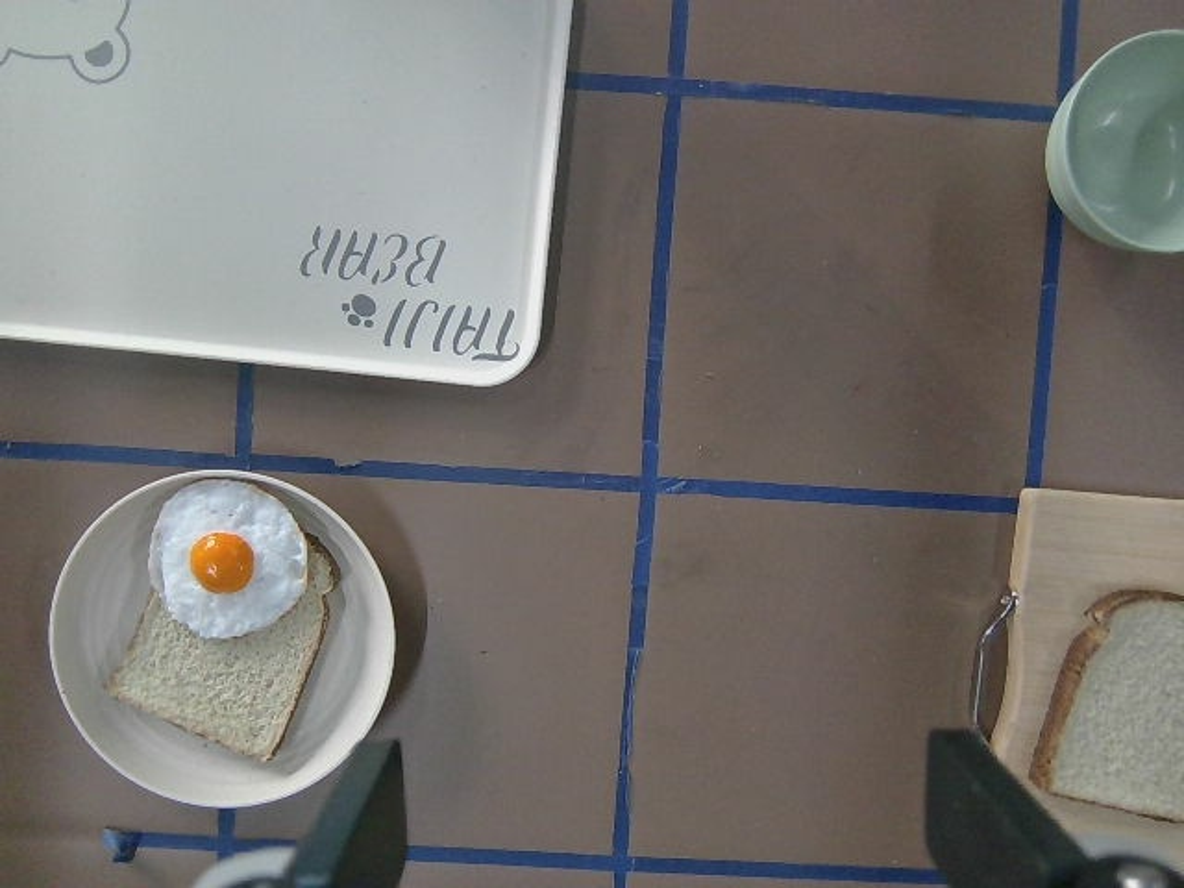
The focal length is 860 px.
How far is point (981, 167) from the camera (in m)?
0.512
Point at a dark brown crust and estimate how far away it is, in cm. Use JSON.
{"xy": [1099, 611], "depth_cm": 50.9}
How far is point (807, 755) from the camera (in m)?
0.532
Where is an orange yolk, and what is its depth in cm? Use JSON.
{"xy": [219, 555], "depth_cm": 48.0}
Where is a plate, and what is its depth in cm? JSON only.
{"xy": [100, 592], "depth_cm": 50.5}
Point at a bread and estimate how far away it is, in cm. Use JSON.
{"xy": [1112, 735], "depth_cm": 51.5}
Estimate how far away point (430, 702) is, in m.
0.524
